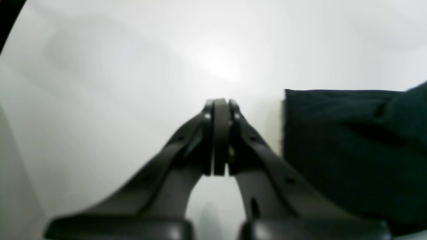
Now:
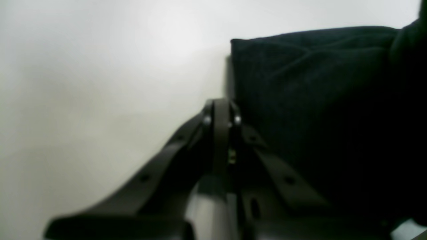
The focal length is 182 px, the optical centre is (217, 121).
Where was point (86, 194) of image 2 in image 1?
[195, 199]
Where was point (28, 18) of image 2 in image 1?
[166, 112]
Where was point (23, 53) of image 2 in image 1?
[164, 129]
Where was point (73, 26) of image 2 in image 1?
[185, 114]
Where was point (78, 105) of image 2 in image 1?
hidden
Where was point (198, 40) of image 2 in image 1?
[246, 113]
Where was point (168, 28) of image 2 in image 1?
hidden
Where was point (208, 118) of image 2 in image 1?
on the gripper
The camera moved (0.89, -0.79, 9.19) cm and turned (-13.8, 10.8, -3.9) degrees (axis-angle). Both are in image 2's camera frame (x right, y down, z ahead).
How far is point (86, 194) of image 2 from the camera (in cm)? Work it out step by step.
In image 1: (195, 199)
Lens distortion: small
With the camera's turn undone = (195, 199) rotated by (13.8, -10.8, 3.9) degrees = (158, 150)
Shift in x = 158 − 86 = 72 px
Pixels from centre = 158 − 217 = -59 px
Depth = (focal length × move right − pixels from centre × move ahead) ÷ shift = (182 × 0.89 − (-59) × 9.19) ÷ 72 = (161.98 − (-542.21)) ÷ 72 = 704.19 ÷ 72 = 9.8 cm
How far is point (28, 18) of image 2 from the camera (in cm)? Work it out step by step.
In image 1: (166, 112)
Lens distortion: too large to triangulate
Depth by eye ≈ 9.7 cm
